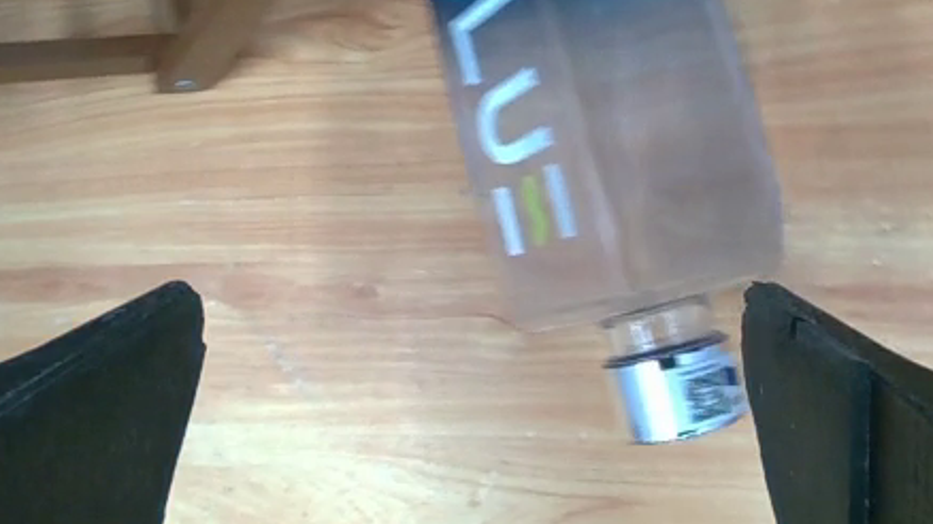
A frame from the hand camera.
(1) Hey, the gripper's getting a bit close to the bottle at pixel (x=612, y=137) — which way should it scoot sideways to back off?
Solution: left
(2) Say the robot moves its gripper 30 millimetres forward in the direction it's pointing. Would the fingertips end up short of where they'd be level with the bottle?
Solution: Yes.
